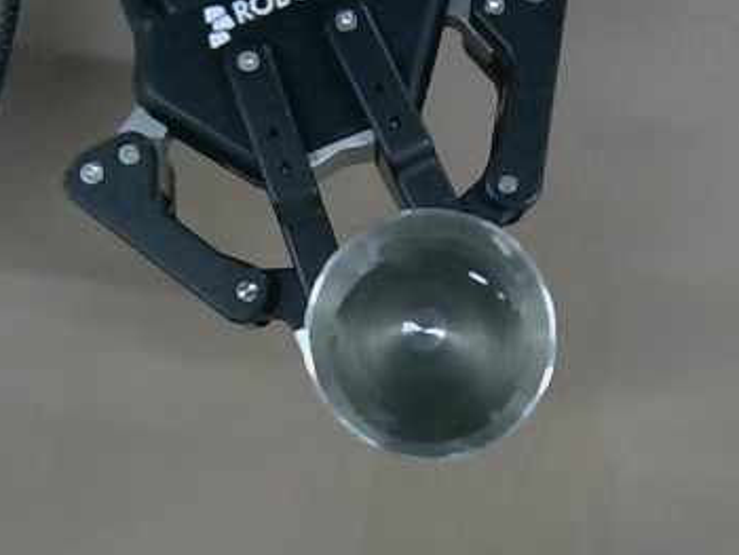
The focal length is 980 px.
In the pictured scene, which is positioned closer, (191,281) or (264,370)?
(191,281)

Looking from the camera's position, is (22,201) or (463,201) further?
(22,201)

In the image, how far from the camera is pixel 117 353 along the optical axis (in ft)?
1.331

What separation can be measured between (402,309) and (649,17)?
0.340 metres

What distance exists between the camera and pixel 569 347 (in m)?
0.412

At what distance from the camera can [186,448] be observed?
0.391 meters

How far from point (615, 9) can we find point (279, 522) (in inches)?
11.42

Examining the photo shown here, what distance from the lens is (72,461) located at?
388 mm

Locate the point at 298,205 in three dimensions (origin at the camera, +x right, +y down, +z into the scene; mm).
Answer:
(-16, -16, 222)

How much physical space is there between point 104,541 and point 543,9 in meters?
0.263

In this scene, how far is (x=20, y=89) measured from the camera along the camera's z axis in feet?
1.485

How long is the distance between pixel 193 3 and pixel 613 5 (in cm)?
30.0

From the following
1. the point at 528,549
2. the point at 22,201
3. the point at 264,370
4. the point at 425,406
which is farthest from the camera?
the point at 22,201

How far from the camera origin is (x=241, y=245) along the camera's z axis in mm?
426

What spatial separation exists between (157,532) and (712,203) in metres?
0.278

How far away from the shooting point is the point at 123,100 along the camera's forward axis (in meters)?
0.452

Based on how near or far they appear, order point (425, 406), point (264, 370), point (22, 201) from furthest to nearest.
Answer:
1. point (22, 201)
2. point (264, 370)
3. point (425, 406)

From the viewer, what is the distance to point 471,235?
0.588 feet

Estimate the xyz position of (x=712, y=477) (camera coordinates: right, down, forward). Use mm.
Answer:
(139, 81, 391)

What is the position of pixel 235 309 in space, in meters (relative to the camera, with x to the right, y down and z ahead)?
(-0.031, 0.007, 0.222)

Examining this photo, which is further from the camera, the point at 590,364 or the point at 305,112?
the point at 590,364

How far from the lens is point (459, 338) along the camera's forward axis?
0.618 feet

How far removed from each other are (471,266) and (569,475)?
22.9 cm
